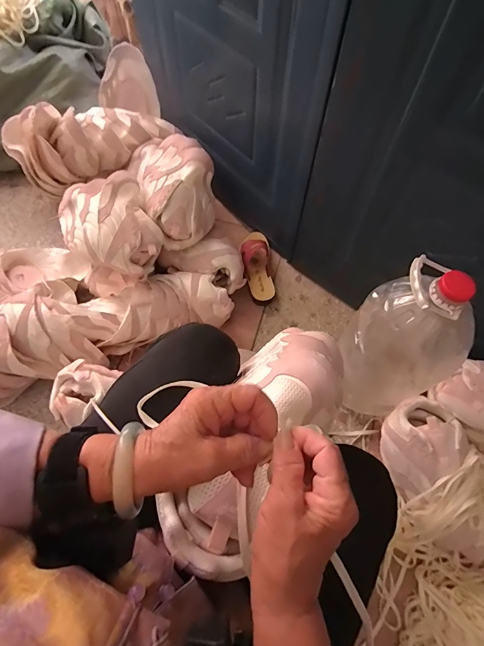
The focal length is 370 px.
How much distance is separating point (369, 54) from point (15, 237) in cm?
103.3

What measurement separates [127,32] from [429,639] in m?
1.985

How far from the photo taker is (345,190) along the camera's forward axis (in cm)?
73.8

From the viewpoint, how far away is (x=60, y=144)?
36.40 inches

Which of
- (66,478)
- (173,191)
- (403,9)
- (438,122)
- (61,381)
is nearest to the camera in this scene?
(66,478)

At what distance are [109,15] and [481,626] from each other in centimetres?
220.0

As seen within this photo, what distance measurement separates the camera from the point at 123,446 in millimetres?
261

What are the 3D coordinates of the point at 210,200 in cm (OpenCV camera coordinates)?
(-7.7, -29.9, 89.9)

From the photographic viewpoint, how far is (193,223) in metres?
0.848

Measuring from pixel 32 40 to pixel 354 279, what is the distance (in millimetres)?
1099

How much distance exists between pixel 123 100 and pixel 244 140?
1.408ft

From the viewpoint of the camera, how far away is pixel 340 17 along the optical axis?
0.523 metres

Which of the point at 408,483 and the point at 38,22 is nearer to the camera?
the point at 408,483

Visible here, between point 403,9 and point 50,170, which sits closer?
point 403,9

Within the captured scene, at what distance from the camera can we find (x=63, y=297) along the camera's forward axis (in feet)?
2.980

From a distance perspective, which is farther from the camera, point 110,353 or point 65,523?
point 110,353

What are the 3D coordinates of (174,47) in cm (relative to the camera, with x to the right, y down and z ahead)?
(-16.1, -65.7, 87.5)

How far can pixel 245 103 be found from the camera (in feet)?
2.606

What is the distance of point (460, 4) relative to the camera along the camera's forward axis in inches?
16.69

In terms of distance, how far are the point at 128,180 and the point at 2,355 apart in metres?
0.450

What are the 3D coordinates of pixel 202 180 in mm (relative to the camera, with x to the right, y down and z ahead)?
(-93, -331, 854)

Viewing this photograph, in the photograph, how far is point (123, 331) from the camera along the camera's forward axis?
2.651 feet

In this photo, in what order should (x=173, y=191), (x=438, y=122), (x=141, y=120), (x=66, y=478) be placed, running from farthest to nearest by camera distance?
(x=141, y=120) > (x=173, y=191) > (x=438, y=122) > (x=66, y=478)
